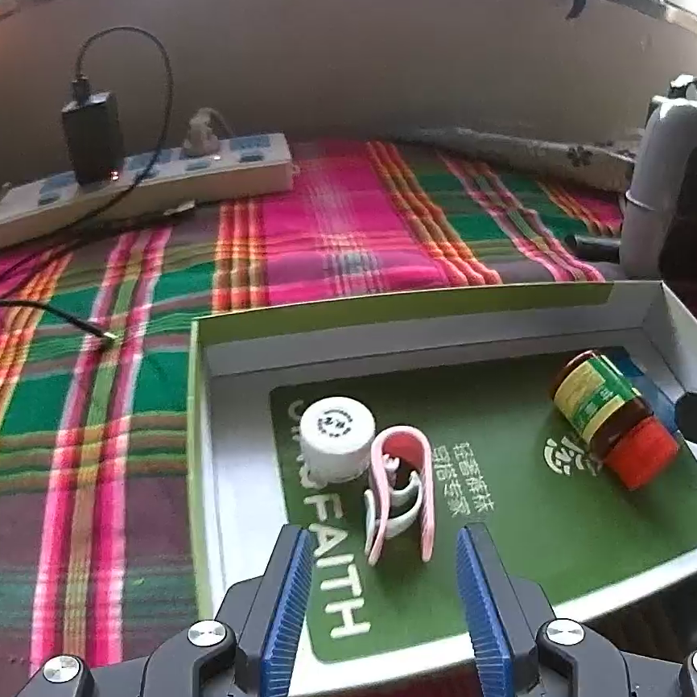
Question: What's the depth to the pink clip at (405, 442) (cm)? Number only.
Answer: 18

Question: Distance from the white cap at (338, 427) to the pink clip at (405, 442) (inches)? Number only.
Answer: 1

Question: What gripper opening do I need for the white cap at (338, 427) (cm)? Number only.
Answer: 3

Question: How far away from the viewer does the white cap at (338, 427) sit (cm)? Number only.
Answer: 18

